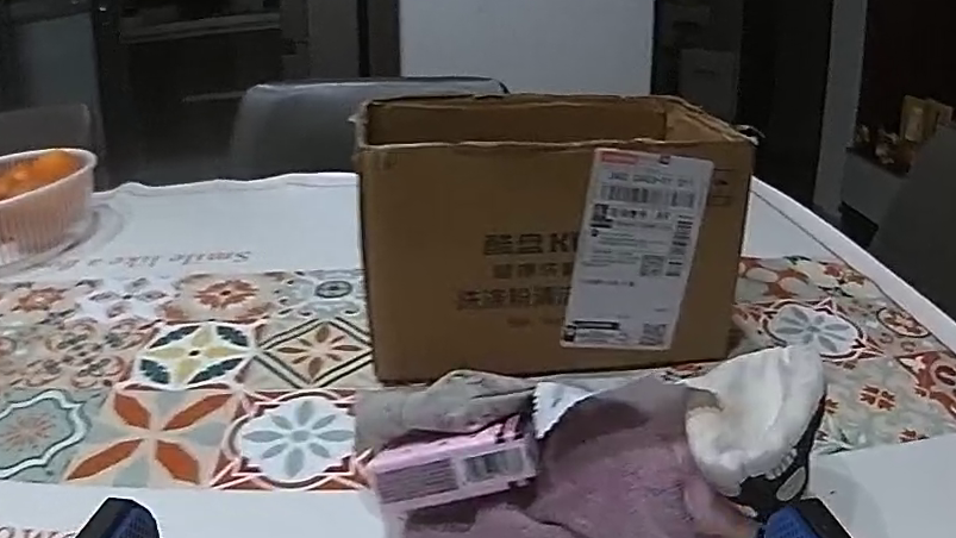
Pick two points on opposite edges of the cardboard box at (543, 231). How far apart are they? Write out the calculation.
True span ≈ 23.1 cm
Endpoints: (361, 242), (744, 221)
Span in pixels = sqrt((744 - 361)^2 + (242 - 221)^2) = 384 px
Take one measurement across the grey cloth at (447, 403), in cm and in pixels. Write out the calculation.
True span ≈ 8.5 cm
Endpoints: (355, 422), (534, 386)
Span in pixels = sqrt((534 - 355)^2 + (422 - 386)^2) = 183 px
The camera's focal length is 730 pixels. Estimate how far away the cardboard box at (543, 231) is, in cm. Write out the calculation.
Depth = focal length * true span / span in pixels = 730 * 23.1 / 384 = 43.9 cm
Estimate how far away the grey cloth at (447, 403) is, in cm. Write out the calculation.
Depth = focal length * true span / span in pixels = 730 * 8.5 / 183 = 33.9 cm
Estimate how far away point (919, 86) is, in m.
2.39
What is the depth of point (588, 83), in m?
1.66
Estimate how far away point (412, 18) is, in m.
1.58
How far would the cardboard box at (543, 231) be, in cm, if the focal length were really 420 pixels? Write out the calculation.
Depth = focal length * true span / span in pixels = 420 * 23.1 / 384 = 25.3 cm
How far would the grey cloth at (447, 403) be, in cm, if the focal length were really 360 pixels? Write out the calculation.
Depth = focal length * true span / span in pixels = 360 * 8.5 / 183 = 16.7 cm
